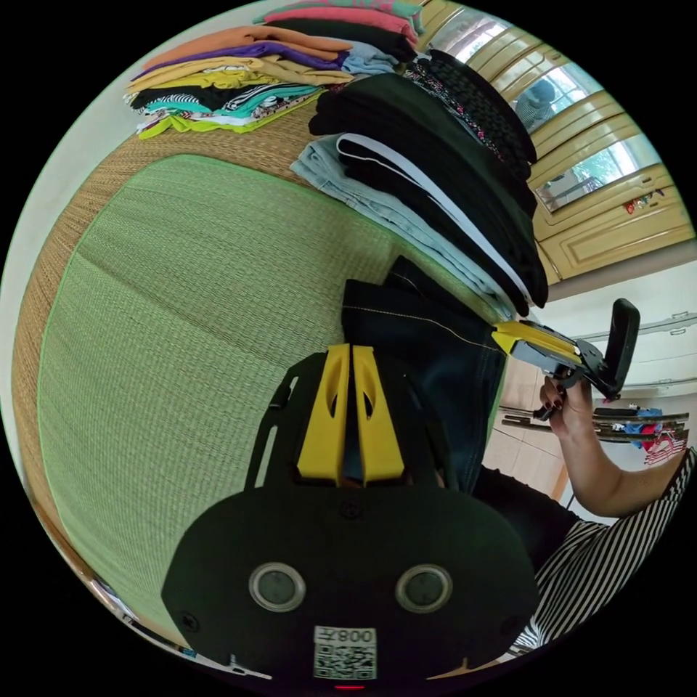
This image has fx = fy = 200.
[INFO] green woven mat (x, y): (188, 306)
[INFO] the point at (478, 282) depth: 0.31 m
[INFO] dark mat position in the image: Not found
